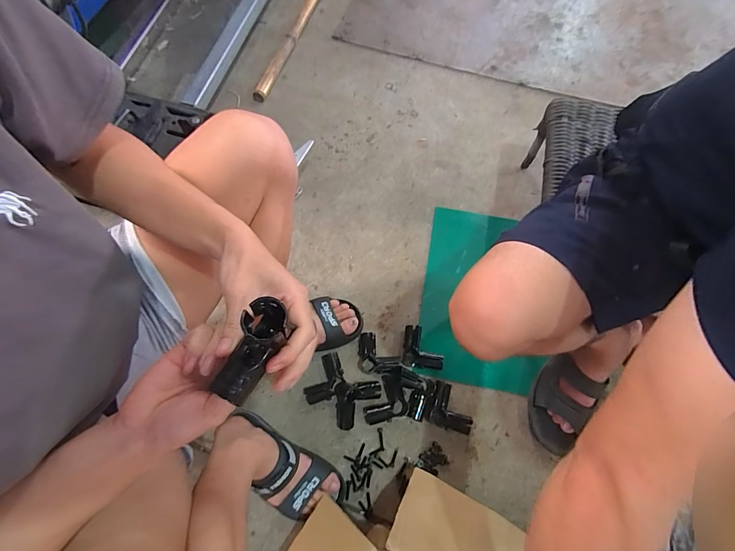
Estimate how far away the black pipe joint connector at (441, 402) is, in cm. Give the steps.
Opposite edges: (429, 381), (468, 434)
Physical size ≈ 12.9 cm
Apparent size = √((468 - 429)² + (434 - 381)²) = 66 px
Focal length ≈ 370 px
Depth = focal length · physical size / apparent size = 370 · 12.9 / 66 = 72.3 cm
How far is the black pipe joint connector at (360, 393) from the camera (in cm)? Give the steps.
Opposite edges: (345, 380), (345, 430)
Physical size ≈ 9.7 cm
Apparent size = 430 - 380 = 50 px
Depth = focal length · physical size / apparent size = 370 · 9.7 / 50 = 71.8 cm
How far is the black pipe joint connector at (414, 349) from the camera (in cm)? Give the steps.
Opposite edges: (418, 325), (418, 368)
Physical size ≈ 9.0 cm
Apparent size = 368 - 325 = 43 px
Depth = focal length · physical size / apparent size = 370 · 9.0 / 43 = 77.4 cm
